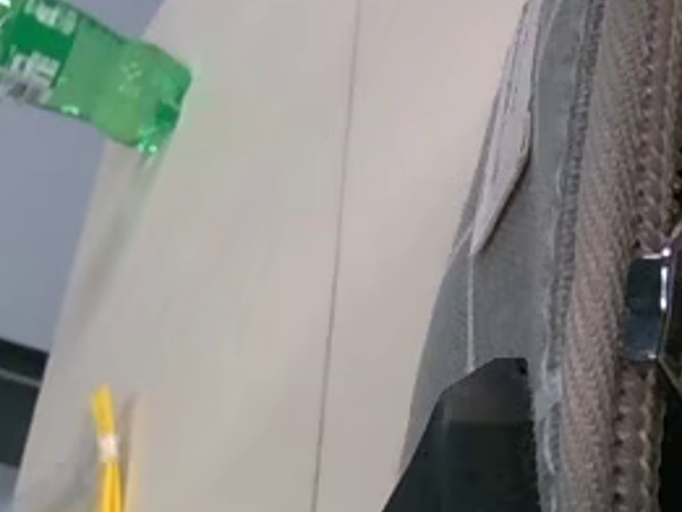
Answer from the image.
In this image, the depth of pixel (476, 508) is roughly 0.069m.
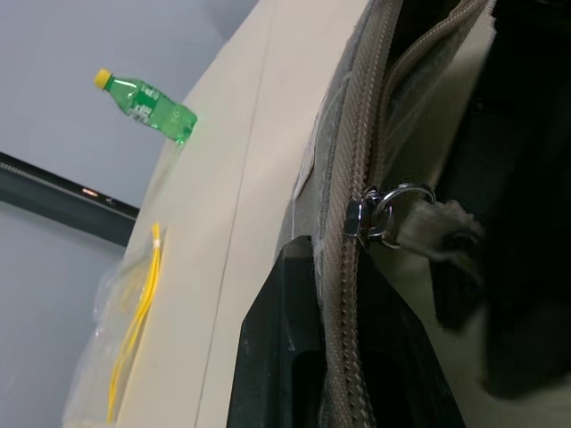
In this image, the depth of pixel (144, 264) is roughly 0.482m.
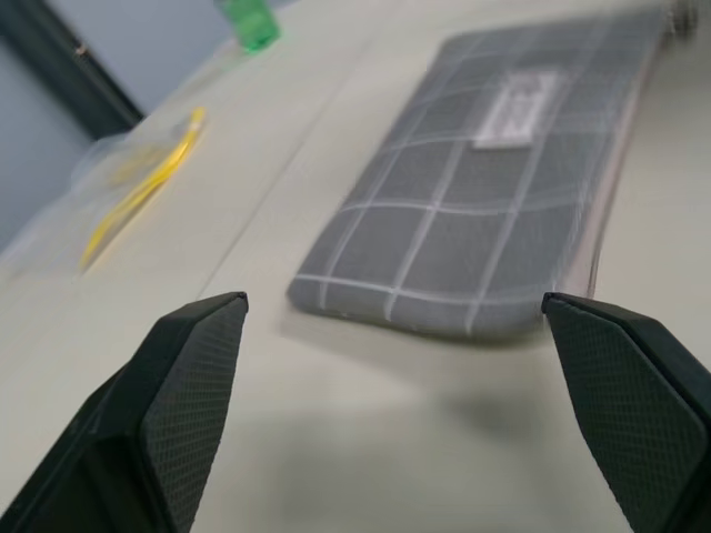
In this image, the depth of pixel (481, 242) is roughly 0.168m.
